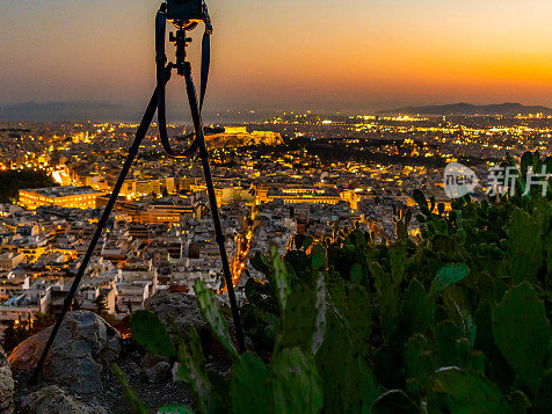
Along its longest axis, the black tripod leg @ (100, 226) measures 1.2 m.
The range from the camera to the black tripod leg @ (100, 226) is 2.5 m.
